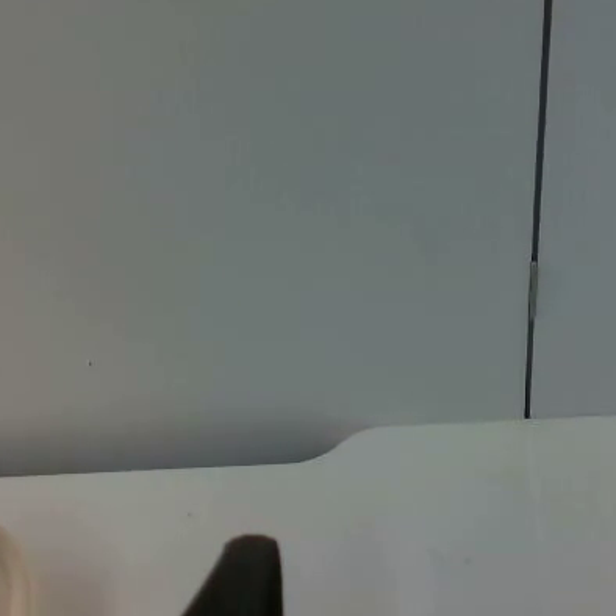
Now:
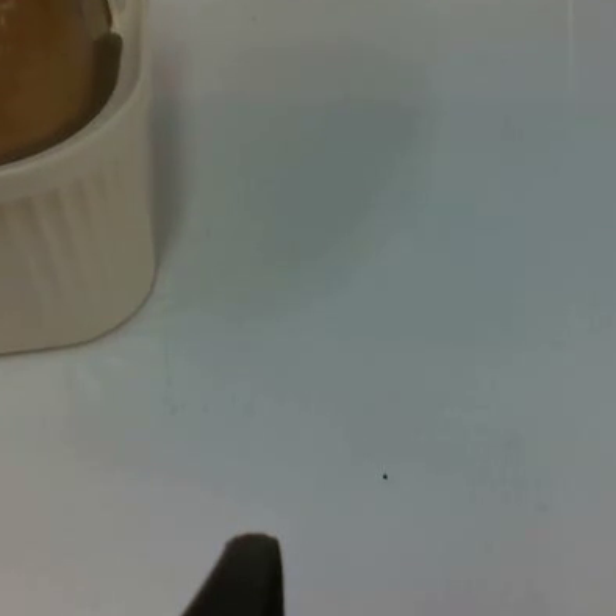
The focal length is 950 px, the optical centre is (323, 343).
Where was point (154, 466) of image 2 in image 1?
out of view
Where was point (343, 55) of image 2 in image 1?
[290, 567]
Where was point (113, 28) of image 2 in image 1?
out of view
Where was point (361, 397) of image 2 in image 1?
out of view
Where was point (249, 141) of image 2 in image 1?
out of view
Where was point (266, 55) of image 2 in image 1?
[207, 575]
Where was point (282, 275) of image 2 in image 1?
out of view
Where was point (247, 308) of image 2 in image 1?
out of view
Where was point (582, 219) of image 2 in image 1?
out of view
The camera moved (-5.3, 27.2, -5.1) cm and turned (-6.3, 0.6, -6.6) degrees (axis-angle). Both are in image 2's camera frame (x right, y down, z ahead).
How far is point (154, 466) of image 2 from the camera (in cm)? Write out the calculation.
In image 1: out of view, so can't triangulate
Depth by eye ≈ 44.8 cm
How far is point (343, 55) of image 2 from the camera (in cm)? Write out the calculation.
In image 1: (290, 567)
Lens distortion: small
Corrected for the turn = (290, 567) rotated by (6.3, -0.6, 6.6) degrees = (262, 454)
Disparity in y = 454 - 55 = 399 px
Pixels from centre = 454 - 343 = 111 px
Depth = (focal length * move down - pixels from centre * move ahead) / disparity = (950 * 27.2 - 111 * (-5.1)) / 399 = (25840 - (-566.1)) / 399 = 26406.1 / 399 = 66.2 cm
